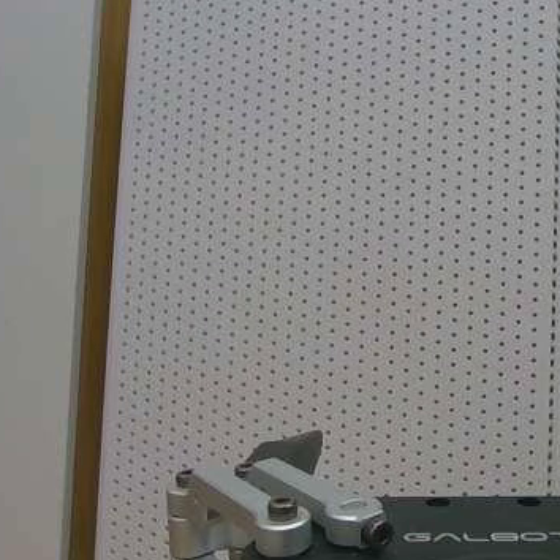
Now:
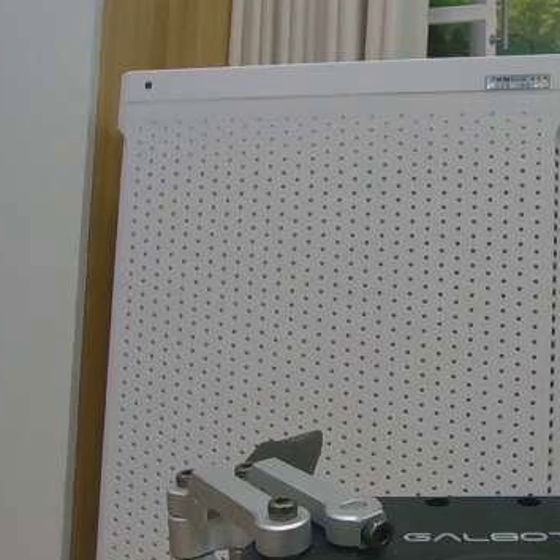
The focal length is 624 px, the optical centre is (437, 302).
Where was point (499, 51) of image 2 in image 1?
out of view
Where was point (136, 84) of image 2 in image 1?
out of view
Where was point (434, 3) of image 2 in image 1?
out of view
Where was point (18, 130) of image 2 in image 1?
out of view
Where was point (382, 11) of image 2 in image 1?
out of view
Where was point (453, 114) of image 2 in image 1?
out of view
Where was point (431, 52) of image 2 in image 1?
out of view
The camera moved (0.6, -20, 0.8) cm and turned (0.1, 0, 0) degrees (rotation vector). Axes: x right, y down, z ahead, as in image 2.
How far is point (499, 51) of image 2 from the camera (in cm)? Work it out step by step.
In image 1: out of view, so can't triangulate
Depth ≈ 119.1 cm
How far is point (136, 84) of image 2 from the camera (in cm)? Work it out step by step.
In image 1: out of view, so can't triangulate
Depth ≈ 74.7 cm
